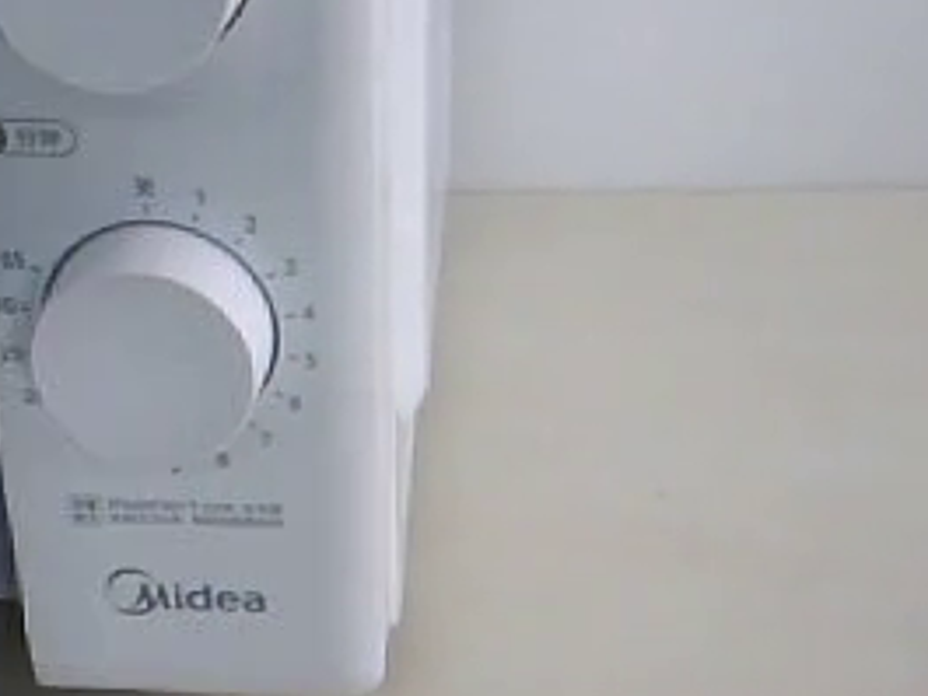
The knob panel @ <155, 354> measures 4.4cm across.
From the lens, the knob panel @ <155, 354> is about 32.3cm away.
